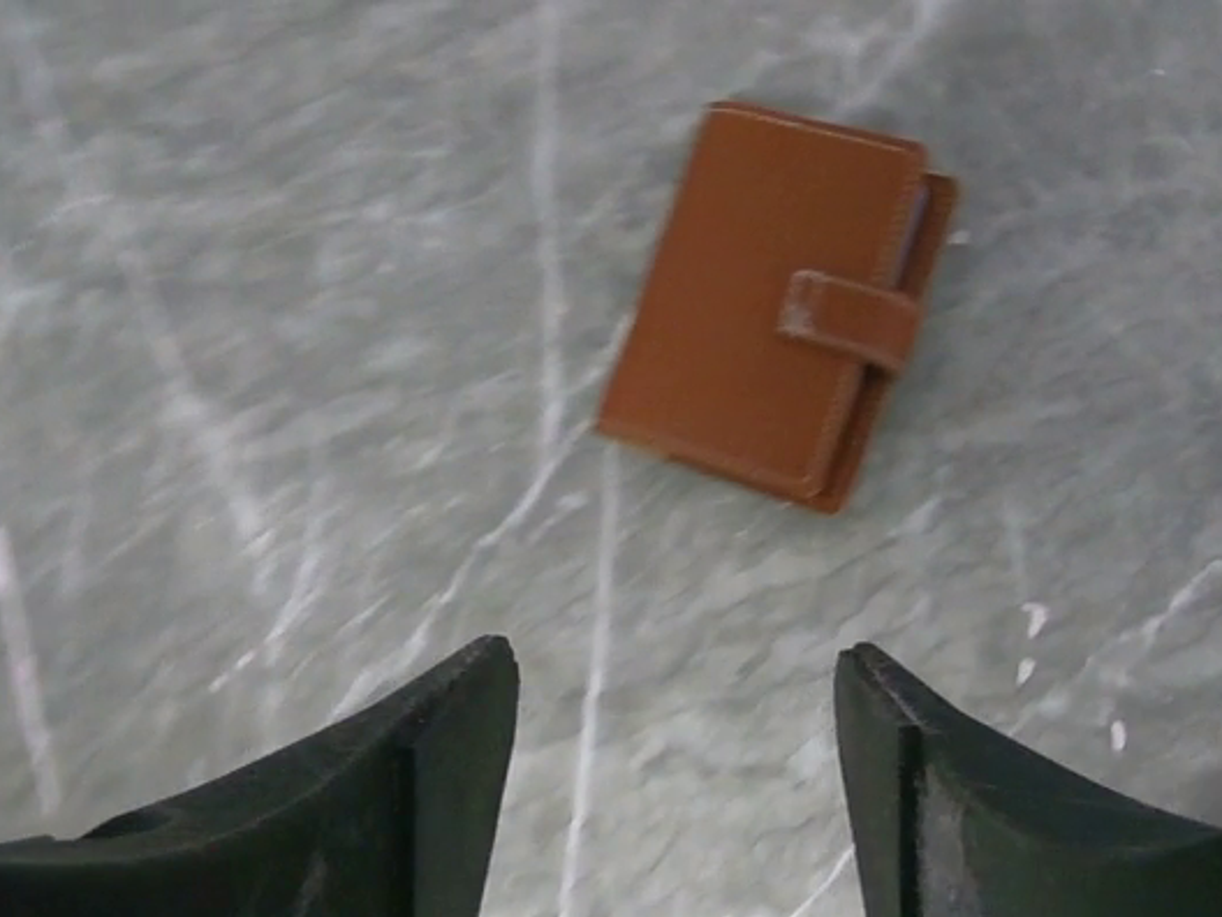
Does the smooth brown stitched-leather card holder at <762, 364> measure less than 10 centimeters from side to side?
Yes
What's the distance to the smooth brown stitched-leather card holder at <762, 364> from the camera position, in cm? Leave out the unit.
25.7
